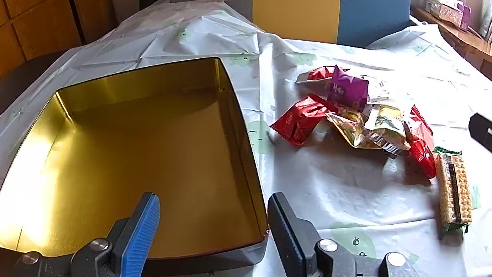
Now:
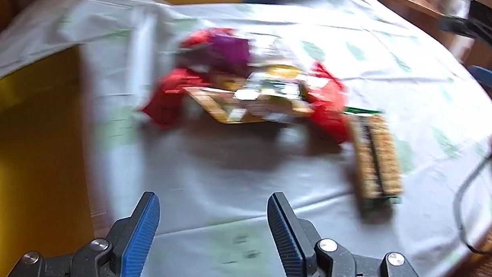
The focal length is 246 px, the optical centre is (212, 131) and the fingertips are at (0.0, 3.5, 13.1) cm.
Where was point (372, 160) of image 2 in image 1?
[453, 192]
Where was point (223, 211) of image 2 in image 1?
[344, 218]
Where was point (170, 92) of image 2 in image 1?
[309, 115]
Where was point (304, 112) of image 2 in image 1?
[407, 146]
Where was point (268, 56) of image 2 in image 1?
[380, 97]
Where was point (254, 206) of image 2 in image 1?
[366, 218]
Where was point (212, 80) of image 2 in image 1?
[339, 110]
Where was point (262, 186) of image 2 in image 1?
[372, 203]
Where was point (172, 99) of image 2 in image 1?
[308, 121]
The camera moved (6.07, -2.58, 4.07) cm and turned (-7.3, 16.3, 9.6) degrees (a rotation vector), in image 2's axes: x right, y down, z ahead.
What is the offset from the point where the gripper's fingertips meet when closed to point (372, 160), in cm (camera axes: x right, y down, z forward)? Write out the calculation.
Same point in image 1: (453, 192)
Lens distortion: too large to triangulate
Depth ≈ 19.2 cm
Right of the camera ≈ 14.8 cm
Down from the camera ≈ 2.6 cm
From the fingertips = (right, down, depth) - fingertips = (14.8, 2.6, 19.2) - (0.0, 3.5, 13.1) = (14.8, -0.9, 6.1) cm
Between the fingers? no
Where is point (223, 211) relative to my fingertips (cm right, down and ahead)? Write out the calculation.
Same point in image 1: (344, 218)
Lens distortion: too large to triangulate
Depth ≈ 18.3 cm
Right of the camera ≈ 0.9 cm
Down from the camera ≈ 6.2 cm
From the fingertips = (right, down, depth) - fingertips = (0.9, 6.2, 18.3) - (0.0, 3.5, 13.1) = (0.9, 2.7, 5.2) cm
Between the fingers? no
